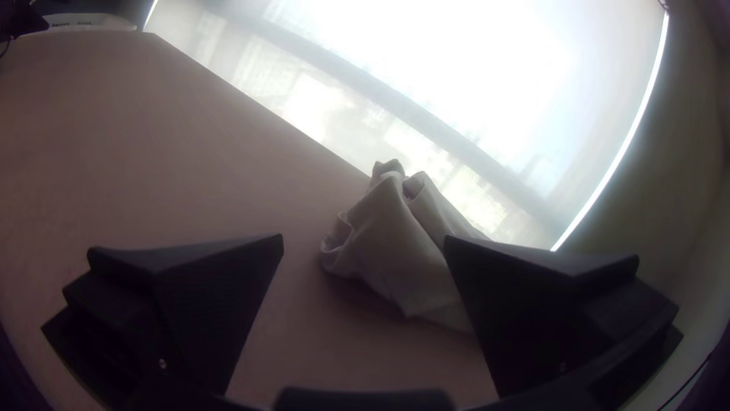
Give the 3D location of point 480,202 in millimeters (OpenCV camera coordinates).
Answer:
(316, 78, 672)

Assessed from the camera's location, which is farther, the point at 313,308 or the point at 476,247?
the point at 313,308

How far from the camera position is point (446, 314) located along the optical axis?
27.2cm

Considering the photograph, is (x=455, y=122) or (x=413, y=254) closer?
(x=413, y=254)

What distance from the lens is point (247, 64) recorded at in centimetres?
72.4

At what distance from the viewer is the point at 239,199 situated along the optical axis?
27.9 centimetres

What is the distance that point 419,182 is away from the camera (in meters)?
0.322

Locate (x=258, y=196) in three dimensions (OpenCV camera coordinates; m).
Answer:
(-0.133, 0.027, 0.305)

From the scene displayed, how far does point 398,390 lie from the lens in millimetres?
173

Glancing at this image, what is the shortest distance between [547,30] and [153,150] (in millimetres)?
884

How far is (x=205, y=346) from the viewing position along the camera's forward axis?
0.051m

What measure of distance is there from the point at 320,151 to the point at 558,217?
27.55 inches

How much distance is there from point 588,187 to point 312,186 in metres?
0.777

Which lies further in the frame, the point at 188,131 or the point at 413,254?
the point at 188,131

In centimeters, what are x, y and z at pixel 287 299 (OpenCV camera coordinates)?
(-7.0, 11.2, 20.8)

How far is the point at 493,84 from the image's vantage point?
0.597 m

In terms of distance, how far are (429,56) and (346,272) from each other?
1.903ft

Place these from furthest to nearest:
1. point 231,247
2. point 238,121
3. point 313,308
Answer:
point 238,121 → point 313,308 → point 231,247

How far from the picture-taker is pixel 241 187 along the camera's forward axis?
0.300m

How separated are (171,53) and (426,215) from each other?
0.770 metres

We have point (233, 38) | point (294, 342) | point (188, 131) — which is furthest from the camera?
point (233, 38)

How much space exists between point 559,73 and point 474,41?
0.849 ft

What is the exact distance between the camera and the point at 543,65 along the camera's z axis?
21.30 inches
